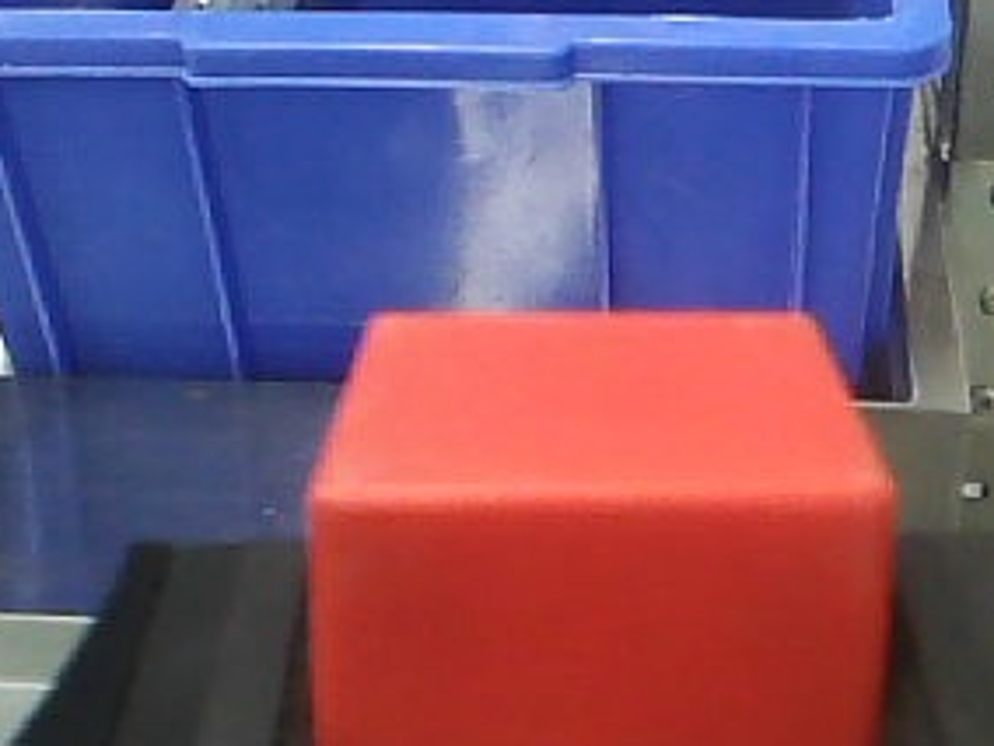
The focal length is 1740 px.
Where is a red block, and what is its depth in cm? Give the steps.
Position in the image: (603, 534)
Endpoints: (313, 654), (887, 654)
Size in the image = 887 − 313 = 574 px
Physical size ≈ 3.2 cm
Depth = focal length × physical size ÷ size in the image = 1740 × 3.2 ÷ 574 = 9.7 cm
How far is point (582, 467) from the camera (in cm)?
9.3
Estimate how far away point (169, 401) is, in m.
0.59
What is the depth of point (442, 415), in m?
0.10
